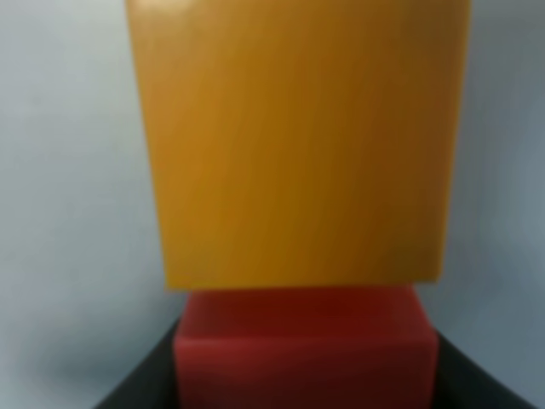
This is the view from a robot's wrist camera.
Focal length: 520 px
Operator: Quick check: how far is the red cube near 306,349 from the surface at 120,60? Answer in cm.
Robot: About 7.4 cm.
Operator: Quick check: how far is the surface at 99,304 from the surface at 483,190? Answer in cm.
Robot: About 10.2 cm.
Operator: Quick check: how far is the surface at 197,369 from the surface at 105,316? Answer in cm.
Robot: About 5.0 cm.
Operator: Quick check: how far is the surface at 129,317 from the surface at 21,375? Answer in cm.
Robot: About 3.5 cm.
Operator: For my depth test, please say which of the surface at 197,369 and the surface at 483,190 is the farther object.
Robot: The surface at 483,190.
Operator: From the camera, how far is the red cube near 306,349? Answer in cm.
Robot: About 9.7 cm.
